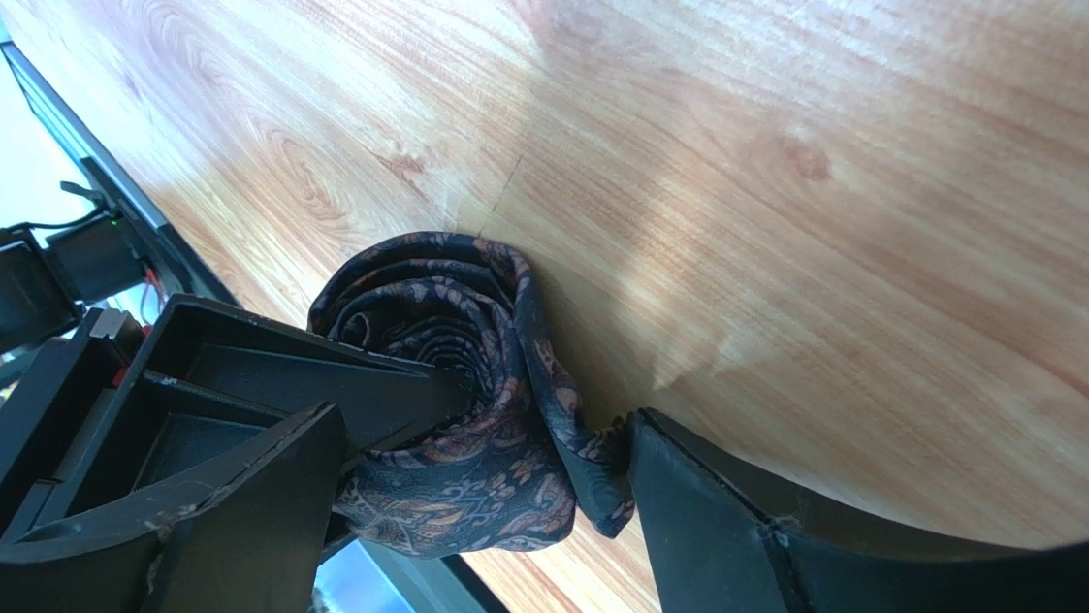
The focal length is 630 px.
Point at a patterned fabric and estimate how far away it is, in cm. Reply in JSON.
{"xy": [430, 302], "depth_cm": 16.0}
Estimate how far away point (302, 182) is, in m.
0.24
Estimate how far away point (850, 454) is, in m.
0.11
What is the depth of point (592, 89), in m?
0.12
